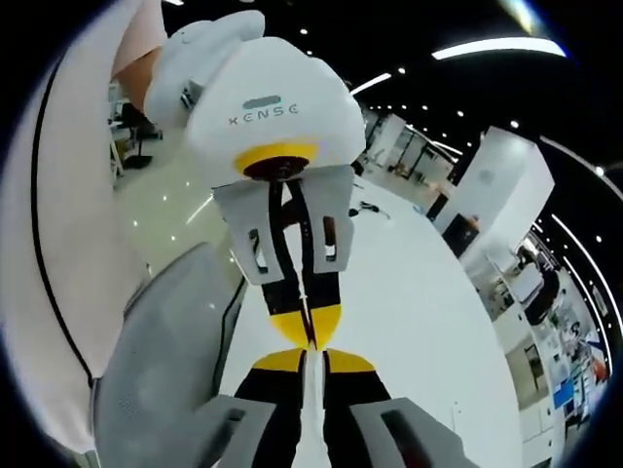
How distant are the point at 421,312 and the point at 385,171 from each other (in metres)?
5.509

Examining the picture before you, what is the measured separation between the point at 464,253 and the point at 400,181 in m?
3.567

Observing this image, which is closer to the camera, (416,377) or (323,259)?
(323,259)

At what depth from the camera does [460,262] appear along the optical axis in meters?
2.103

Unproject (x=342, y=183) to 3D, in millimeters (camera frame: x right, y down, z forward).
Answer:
(18, -39, 116)

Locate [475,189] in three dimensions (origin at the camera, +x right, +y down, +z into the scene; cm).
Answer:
(235.9, -87.3, 218.6)

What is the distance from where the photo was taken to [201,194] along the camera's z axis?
248.2 centimetres

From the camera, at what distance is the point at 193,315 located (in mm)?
278

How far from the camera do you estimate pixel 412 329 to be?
1.706ft

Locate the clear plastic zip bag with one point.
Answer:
(311,390)

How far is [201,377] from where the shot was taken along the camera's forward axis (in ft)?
0.826

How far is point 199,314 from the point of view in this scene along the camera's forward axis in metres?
0.291

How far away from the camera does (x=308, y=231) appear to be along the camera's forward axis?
0.418ft

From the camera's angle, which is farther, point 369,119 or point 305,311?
point 369,119

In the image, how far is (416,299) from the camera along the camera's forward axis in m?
0.633

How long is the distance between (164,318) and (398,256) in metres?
0.816

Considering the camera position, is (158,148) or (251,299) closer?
(251,299)

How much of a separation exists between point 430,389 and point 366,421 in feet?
1.746
